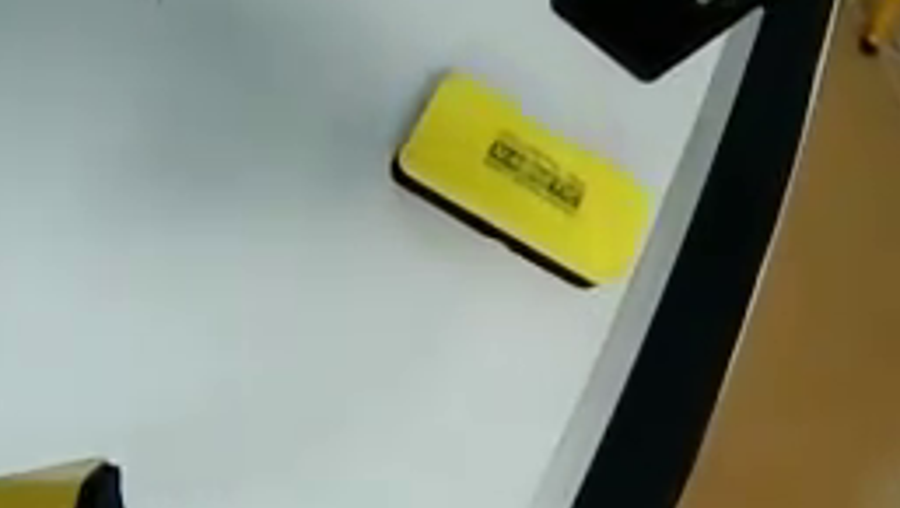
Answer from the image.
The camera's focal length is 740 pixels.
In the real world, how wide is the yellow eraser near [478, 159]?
About 5.1 cm
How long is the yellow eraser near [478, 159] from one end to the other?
About 11.3 cm
